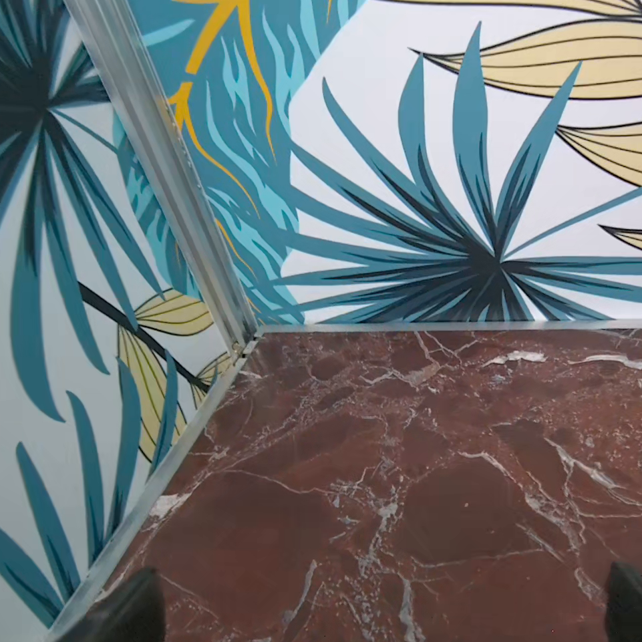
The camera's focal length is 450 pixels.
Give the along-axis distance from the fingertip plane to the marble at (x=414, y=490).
183 mm
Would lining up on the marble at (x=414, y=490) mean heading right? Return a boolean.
true
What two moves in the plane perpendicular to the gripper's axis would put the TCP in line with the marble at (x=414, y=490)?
22 mm to the right, 161 mm down
